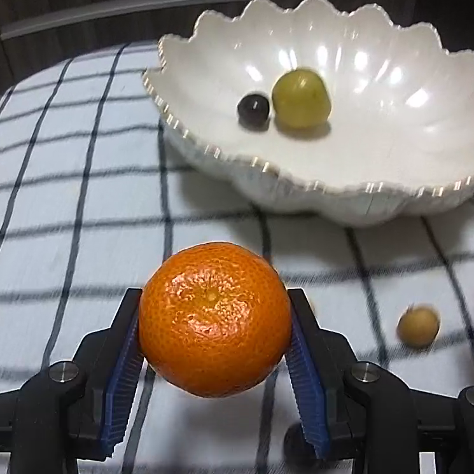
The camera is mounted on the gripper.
(1) After applying np.flipud to the image, which would appear lower, the small mandarin at pixel <212, 324> or the dark cherry at pixel <255, 109>?
Solution: the dark cherry
(2) Suppose a depth sensor's output is colored so far things are bright and near things are dark. Which of the dark cherry at pixel <255, 109> or the small mandarin at pixel <212, 324> shows up brighter?
Solution: the dark cherry
(3) Suppose someone pokes the checked cloth at pixel <57, 201> so it slides left in the picture; does it go away from the centre or toward the centre of the frame?
Solution: away from the centre
(4) In 'the small mandarin at pixel <212, 324> is ___ the camera than the dark cherry at pixel <255, 109>', which phrase, farther from or closer to, would make the sentence right?
Solution: closer to
